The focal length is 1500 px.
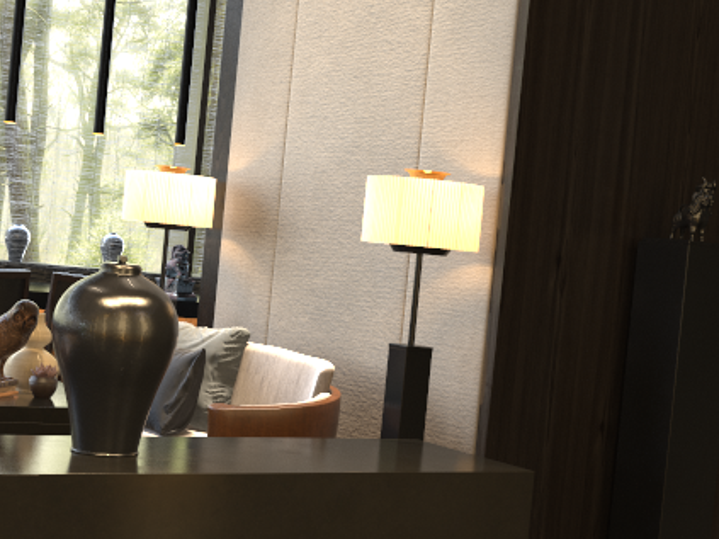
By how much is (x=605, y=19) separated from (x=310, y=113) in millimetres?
1422

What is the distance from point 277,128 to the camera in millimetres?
6163

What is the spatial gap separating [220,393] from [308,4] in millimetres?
1600

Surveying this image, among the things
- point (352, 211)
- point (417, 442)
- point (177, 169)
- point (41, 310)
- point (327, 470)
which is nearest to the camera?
point (327, 470)

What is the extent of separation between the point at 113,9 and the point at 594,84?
4.17 m

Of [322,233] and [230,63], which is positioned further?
[230,63]

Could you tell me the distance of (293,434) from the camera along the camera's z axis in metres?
4.81

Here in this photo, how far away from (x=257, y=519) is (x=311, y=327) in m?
2.19

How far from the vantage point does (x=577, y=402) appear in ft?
16.4

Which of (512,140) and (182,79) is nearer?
(512,140)

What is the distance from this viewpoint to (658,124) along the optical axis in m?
5.13

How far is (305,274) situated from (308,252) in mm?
88

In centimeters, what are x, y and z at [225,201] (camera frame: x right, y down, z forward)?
(-58, -29, 651)

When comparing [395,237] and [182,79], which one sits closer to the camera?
[395,237]

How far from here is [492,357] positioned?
4.84 metres

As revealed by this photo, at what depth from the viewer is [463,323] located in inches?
197

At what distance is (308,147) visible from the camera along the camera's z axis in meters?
5.95

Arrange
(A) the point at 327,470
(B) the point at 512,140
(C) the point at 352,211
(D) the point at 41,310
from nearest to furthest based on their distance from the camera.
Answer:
(A) the point at 327,470 < (B) the point at 512,140 < (C) the point at 352,211 < (D) the point at 41,310

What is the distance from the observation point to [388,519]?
3.88 metres

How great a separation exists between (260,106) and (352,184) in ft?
2.74

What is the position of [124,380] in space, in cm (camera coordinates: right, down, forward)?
(-57, 27, 366)

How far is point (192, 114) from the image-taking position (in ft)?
33.3

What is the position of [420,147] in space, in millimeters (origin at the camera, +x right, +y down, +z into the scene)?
(217, -431, 5302)
